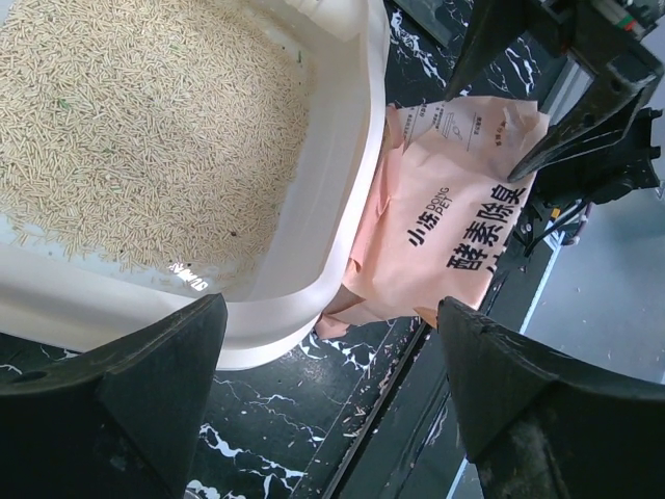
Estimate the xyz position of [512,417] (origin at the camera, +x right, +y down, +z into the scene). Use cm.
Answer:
(3.8, 3.5, 8.6)

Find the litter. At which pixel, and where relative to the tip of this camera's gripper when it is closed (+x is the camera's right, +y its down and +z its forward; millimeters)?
(135, 125), offset (-149, -117, 157)

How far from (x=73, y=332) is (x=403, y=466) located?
0.34m

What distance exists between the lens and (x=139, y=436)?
0.09 m

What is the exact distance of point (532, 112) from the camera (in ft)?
1.07

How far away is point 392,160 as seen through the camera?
0.32 meters

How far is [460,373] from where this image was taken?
0.400 feet

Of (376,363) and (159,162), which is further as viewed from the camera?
(376,363)

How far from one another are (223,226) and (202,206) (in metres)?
0.02

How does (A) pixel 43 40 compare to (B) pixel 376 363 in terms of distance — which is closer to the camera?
(A) pixel 43 40

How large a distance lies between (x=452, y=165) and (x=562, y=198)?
0.29 meters

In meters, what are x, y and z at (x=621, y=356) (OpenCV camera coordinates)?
(0.449, 0.160, 0.625)

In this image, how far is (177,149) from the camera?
321mm

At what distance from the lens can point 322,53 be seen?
38.6cm

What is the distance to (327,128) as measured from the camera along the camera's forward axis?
37.2cm

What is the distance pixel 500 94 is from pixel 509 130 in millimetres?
273

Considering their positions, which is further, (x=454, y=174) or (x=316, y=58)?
(x=316, y=58)

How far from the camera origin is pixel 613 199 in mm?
475
